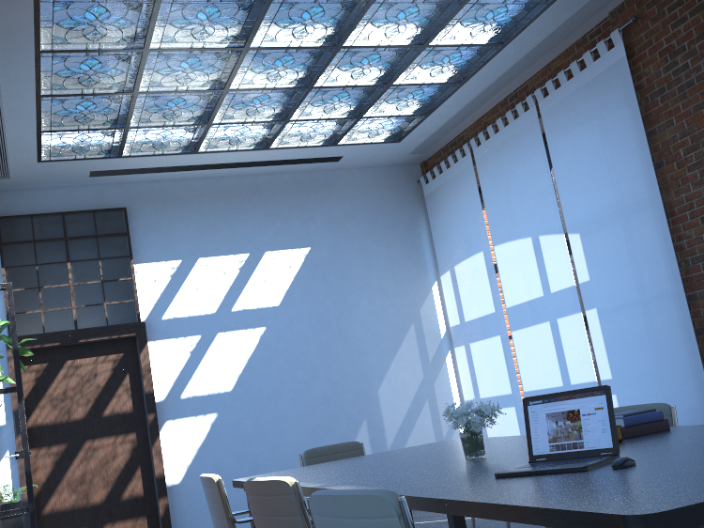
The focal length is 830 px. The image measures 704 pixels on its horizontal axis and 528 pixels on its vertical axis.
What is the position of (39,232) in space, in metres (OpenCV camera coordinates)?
(-3.27, -0.33, 8.55)

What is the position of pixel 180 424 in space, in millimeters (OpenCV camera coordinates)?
(-1804, 1686, 8663)

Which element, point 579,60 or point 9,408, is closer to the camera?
point 9,408

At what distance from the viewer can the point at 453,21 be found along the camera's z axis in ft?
21.8

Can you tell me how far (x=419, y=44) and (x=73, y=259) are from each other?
13.9ft

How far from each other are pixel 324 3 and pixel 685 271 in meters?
3.39

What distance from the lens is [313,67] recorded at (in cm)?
699

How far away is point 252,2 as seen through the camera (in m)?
5.74

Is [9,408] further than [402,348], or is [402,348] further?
[402,348]

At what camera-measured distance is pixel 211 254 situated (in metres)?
9.19

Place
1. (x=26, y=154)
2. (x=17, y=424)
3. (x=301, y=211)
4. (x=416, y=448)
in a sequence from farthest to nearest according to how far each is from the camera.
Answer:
(x=301, y=211)
(x=26, y=154)
(x=416, y=448)
(x=17, y=424)

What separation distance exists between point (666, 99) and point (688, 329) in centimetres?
176

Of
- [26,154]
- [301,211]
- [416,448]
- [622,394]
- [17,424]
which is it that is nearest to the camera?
[17,424]

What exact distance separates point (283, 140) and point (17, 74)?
3.12 m

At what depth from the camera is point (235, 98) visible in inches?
289

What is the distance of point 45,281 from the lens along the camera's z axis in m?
8.46

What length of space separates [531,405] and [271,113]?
5.03 metres

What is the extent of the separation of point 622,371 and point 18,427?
15.9 feet

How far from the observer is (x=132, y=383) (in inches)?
340

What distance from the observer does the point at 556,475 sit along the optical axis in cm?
300

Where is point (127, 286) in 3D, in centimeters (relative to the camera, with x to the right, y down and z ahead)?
(-239, 23, 874)

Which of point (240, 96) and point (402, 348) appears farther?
point (402, 348)

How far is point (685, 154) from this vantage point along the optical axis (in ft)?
20.9
